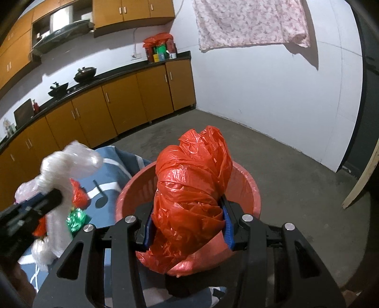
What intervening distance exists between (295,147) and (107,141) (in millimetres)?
2036

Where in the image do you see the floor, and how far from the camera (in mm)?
[284,160], 966 mm

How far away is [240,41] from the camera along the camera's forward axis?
96.1cm

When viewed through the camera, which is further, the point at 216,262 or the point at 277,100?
the point at 277,100

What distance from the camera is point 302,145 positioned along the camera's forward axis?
3.169ft

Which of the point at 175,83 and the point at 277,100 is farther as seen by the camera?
the point at 175,83

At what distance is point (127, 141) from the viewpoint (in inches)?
61.93

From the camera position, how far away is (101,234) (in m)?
0.063

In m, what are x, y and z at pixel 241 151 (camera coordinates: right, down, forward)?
(0.423, -0.022, 1.144)

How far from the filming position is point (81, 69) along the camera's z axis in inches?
42.82

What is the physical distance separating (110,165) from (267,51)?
4.203 ft

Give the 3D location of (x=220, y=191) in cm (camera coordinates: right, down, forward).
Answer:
(2.0, 2.5, 9.4)

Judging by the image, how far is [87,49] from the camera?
48.38 inches

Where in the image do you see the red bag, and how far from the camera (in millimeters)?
[192,189], 84 millimeters

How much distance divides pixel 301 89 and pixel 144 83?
1.565 meters

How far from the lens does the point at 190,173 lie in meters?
0.088

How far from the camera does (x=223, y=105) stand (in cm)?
159.2

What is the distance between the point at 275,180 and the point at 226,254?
2.816ft

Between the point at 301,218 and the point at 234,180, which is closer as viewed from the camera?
the point at 234,180

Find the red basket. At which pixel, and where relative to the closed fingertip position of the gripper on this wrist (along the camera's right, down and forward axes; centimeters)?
(251, 189), offset (11.3, 2.9, 12.0)
